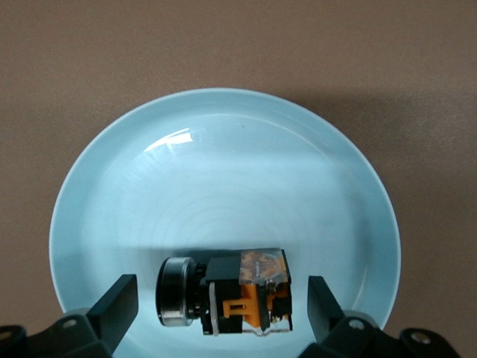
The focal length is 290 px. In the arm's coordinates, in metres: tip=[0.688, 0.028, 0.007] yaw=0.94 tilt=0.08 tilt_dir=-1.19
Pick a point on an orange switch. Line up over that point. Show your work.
Orange switch: at (225, 293)
Where the gripper would land: (222, 291)
Gap right in the picture ~ 0.004 m
Gap up in the picture ~ 0.013 m
Picture right, in the arm's axes = (cos(yaw), sin(yaw)) = (cos(0.94), sin(0.94)) = (0.590, 0.808)
Picture up, in the arm's axes = (-sin(yaw), cos(yaw)) = (-0.808, 0.590)
Move = gap right * picture right + gap up * picture up = 0.004 * (0.590, 0.808) + 0.013 * (-0.808, 0.590) = (-0.008, 0.011) m
Goal = tip + move = (0.688, 0.028) + (-0.008, 0.011) = (0.680, 0.039) m
Distance to move = sqrt((-0.008)**2 + 0.011**2) = 0.014 m
Lined up already (within 0.02 m)? 0.014 < 0.02, so yes
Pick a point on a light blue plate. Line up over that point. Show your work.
Light blue plate: at (223, 171)
Where the gripper would land: (222, 291)
Gap right in the picture ~ 0.003 m
Gap up in the picture ~ 0.069 m
Picture right, in the arm's axes = (cos(yaw), sin(yaw)) = (cos(0.94), sin(0.94)) = (0.590, 0.808)
Picture up, in the arm's axes = (-sin(yaw), cos(yaw)) = (-0.808, 0.590)
Move = gap right * picture right + gap up * picture up = 0.003 * (0.590, 0.808) + 0.069 * (-0.808, 0.590) = (-0.054, 0.043) m
Goal = tip + move = (0.688, 0.028) + (-0.054, 0.043) = (0.634, 0.071) m
Distance to move = sqrt((-0.054)**2 + 0.043**2) = 0.069 m
Lined up already (within 0.02 m)? 0.069 >= 0.02, so no
